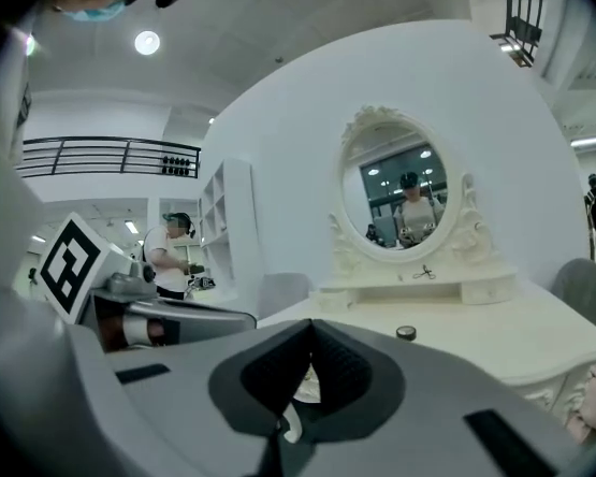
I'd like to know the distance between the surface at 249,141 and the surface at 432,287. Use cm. 179.3
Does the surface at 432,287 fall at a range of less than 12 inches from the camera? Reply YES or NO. NO
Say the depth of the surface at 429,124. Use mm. 425
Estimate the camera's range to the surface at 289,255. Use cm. 107.3
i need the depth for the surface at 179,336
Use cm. 9.8
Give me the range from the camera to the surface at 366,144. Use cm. 65.0
